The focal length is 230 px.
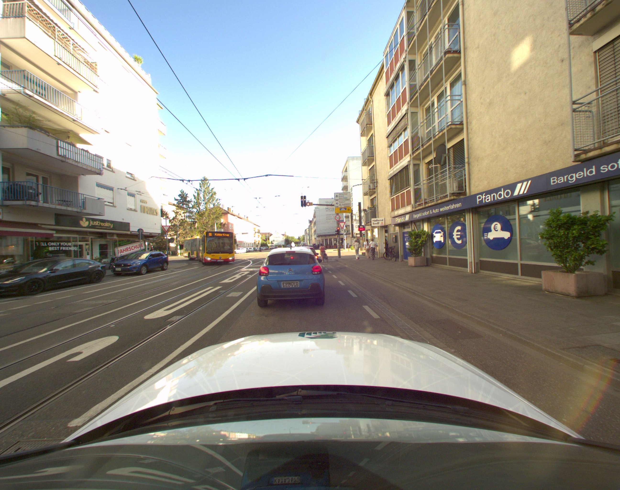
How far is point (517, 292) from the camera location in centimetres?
568

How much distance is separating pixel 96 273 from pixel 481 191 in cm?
1872

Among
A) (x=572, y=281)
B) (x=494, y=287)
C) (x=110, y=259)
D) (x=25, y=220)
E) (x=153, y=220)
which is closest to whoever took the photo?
(x=572, y=281)

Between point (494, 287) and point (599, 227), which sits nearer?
point (599, 227)

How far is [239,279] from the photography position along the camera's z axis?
429 inches

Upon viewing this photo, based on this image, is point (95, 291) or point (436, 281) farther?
point (95, 291)

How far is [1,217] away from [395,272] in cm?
1947

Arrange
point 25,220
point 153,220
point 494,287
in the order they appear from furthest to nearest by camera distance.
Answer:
point 153,220
point 25,220
point 494,287

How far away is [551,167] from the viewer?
6.04 m

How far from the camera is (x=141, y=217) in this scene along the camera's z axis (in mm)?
21790

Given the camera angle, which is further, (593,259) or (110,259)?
(110,259)

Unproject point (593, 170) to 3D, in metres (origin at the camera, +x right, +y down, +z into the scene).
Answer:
(5.78, -1.49, 4.81)

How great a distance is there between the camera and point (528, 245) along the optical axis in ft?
22.6

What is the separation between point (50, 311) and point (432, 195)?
1367 cm

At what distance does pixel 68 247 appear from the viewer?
18533 mm

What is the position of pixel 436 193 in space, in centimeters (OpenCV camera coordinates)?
(536, -217, 1016)

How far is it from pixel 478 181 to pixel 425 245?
446 centimetres

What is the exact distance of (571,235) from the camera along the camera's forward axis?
5.22 meters

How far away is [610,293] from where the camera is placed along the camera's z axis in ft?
16.4

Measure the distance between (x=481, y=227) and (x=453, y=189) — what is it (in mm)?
1823

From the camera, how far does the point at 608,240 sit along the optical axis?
508cm

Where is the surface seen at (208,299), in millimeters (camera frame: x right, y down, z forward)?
(-3128, 1637, 6869)

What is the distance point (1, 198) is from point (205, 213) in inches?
2021
